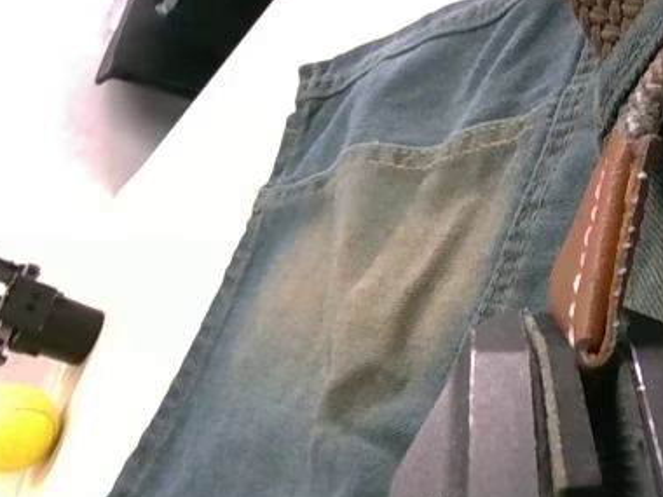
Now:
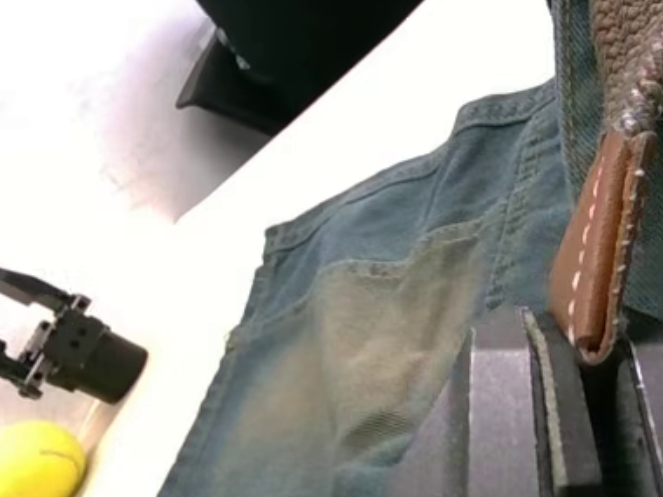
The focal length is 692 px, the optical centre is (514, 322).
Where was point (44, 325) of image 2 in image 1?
out of view
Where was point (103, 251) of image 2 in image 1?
[46, 230]
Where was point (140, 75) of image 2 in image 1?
[54, 57]
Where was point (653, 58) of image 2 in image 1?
on the gripper
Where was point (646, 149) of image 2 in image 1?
on the gripper
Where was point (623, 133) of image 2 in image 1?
on the gripper
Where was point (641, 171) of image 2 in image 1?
on the gripper
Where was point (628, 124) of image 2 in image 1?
on the gripper
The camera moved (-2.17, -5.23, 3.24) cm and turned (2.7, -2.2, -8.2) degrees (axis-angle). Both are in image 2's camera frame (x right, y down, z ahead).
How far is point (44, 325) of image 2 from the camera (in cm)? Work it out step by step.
Match in image 1: out of view, so can't triangulate
Depth ~ 47.6 cm
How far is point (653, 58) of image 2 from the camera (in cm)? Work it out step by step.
Match in image 1: it moves with the camera, so can't triangulate
Depth ~ 9.1 cm
